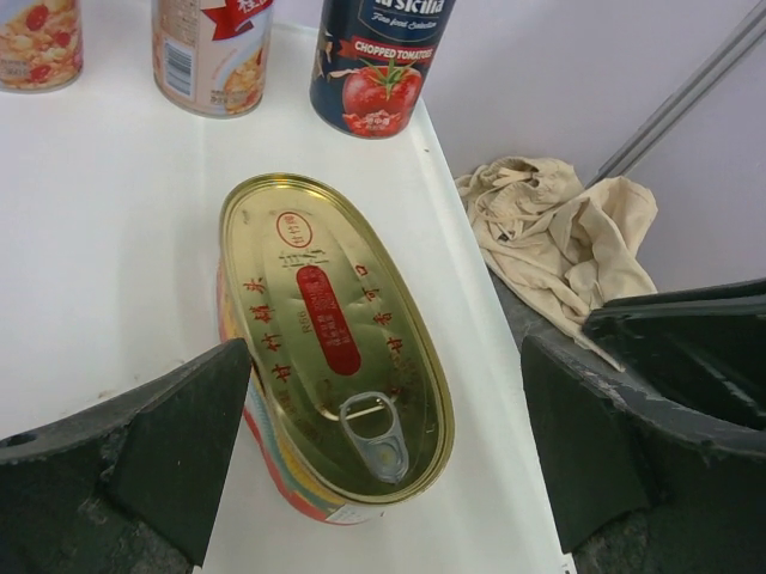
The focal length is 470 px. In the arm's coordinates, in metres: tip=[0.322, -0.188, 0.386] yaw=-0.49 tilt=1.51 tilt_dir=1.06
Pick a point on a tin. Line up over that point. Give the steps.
Tin: at (350, 417)
Spot straight below the gripper: (354, 384)
Offset right in the image ≈ -0.001 m
Offset up in the image ≈ -0.013 m
Image right, in the arm's axes = (cos(yaw), sin(yaw)) = (cos(-0.49), sin(-0.49)) = (0.882, -0.471)
Image up, in the arm's axes = (-sin(yaw), cos(yaw)) = (0.471, 0.882)
Move = offset right × image right + offset up × image up = -0.001 × (0.882, -0.471) + (-0.013) × (0.471, 0.882) = (-0.007, -0.011) m
Goal = tip + move = (0.322, -0.188) + (-0.007, -0.011) = (0.315, -0.199) m
Distance to move = √((-0.007)² + (-0.011)²) = 0.013 m
Lined up before moving (within 0.02 m)? 0.013 < 0.02, so yes
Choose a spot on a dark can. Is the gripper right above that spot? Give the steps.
Dark can: at (376, 47)
Spot straight below the gripper: (354, 384)
Offset right in the image ≈ -0.005 m (measured in the arm's xy plane; from this camera angle, the point appears right of the landing spot)
Offset up in the image ≈ 0.189 m
Image right, in the arm's axes = (cos(yaw), sin(yaw)) = (cos(-0.49), sin(-0.49)) = (0.882, -0.471)
Image up, in the arm's axes = (-sin(yaw), cos(yaw)) = (0.471, 0.882)
Move = offset right × image right + offset up × image up = -0.005 × (0.882, -0.471) + 0.189 × (0.471, 0.882) = (0.085, 0.169) m
Goal = tip + move = (0.322, -0.188) + (0.085, 0.169) = (0.407, -0.019) m
Distance to move = √(0.085² + 0.169²) = 0.189 m
Lined up (within 0.02 m)? 0.189 ≥ 0.02, so no
